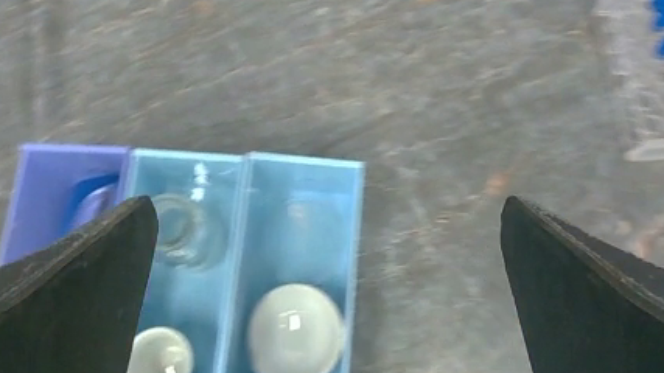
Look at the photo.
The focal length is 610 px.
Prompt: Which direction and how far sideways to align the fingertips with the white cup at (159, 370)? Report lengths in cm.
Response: left 10.9cm

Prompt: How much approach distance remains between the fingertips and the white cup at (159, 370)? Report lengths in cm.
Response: 5.2cm

